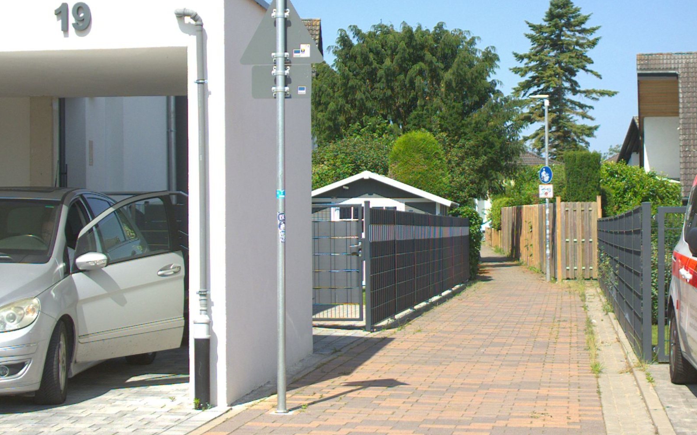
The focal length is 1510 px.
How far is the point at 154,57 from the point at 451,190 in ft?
84.0

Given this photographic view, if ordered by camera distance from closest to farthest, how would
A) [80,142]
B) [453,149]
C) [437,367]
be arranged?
1. [437,367]
2. [80,142]
3. [453,149]

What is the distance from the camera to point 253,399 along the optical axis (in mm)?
11225

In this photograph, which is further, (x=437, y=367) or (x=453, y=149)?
(x=453, y=149)

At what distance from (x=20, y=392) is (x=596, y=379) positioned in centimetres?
533

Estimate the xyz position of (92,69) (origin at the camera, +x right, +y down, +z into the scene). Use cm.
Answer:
(-205, -118, 1207)

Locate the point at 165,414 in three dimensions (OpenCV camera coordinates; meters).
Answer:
(-1.27, 1.35, 10.41)

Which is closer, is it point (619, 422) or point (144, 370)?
point (619, 422)

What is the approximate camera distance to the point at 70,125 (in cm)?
1514

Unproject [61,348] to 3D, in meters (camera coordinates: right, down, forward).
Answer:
(-1.98, 0.90, 10.43)

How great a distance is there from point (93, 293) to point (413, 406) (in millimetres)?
2517

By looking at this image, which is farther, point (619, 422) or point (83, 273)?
point (83, 273)

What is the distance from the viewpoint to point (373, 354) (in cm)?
1513

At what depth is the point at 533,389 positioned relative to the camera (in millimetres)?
12412

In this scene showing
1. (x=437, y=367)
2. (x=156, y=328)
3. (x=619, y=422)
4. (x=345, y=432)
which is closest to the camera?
(x=345, y=432)

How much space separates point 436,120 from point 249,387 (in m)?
31.3

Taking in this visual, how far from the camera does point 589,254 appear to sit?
35.4 metres

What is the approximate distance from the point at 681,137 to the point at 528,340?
49.1 meters

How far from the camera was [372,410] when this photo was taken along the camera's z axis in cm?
1084

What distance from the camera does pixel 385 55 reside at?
46.2 metres

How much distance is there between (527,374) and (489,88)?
110 ft

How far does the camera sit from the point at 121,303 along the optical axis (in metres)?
11.4

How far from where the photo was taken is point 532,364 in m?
14.5
